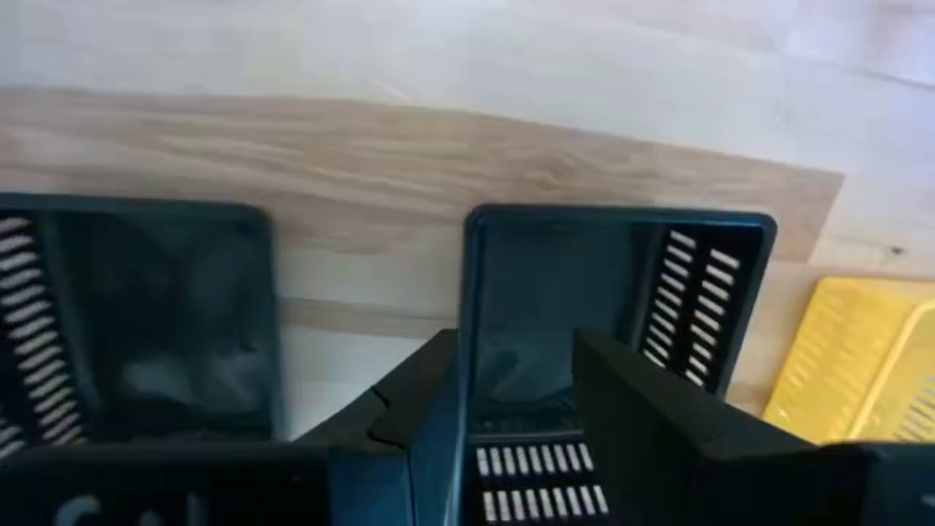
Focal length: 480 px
[request] Does moving the yellow basket at (855, 386) to the image centre require increasing its x-coordinate?
[reply] no
[request] Pushing the black basket at (119, 342) from its right side in the image, would it travel toward the middle or the edge of the photo?
[reply] the edge
